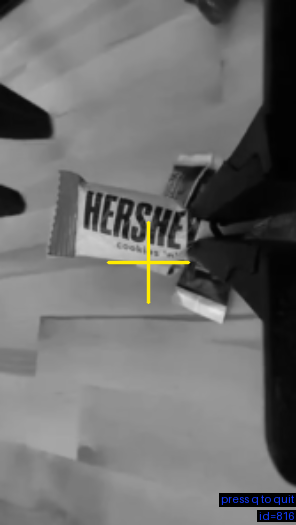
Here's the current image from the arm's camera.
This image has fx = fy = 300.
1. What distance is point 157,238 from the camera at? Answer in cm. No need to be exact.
10 cm
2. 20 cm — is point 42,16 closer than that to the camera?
nope
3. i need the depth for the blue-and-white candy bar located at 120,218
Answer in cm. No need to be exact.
10 cm
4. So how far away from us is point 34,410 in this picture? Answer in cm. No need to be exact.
21 cm
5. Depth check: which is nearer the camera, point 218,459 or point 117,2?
point 218,459
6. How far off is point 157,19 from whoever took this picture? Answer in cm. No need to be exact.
23 cm
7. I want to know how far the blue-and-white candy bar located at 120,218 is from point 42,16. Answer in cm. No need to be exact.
34 cm
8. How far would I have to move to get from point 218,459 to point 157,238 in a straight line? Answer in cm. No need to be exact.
12 cm
